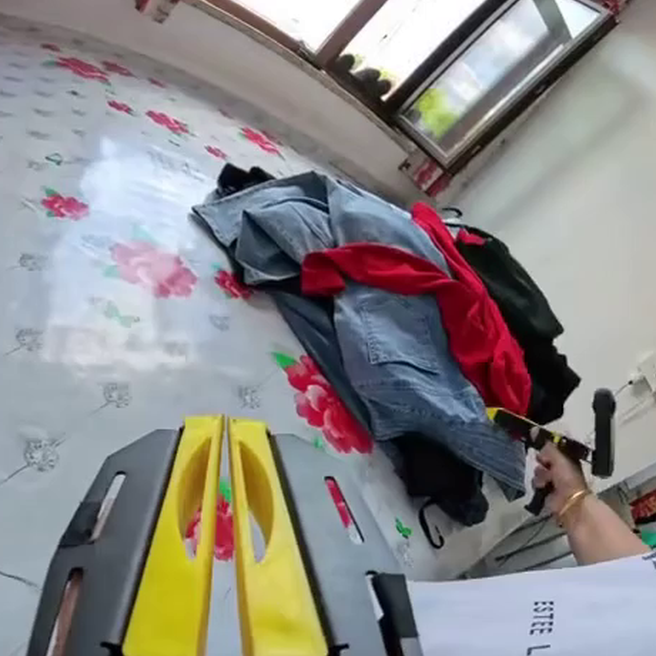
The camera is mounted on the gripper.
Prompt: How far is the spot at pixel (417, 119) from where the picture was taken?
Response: approximately 257.2 cm

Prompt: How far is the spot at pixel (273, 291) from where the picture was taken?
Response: approximately 79.3 cm

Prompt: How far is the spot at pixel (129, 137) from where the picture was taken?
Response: approximately 90.8 cm

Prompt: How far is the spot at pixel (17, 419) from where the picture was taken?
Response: approximately 30.2 cm

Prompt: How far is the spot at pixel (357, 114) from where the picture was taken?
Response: approximately 221.4 cm

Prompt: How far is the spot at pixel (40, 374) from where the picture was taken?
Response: approximately 35.3 cm

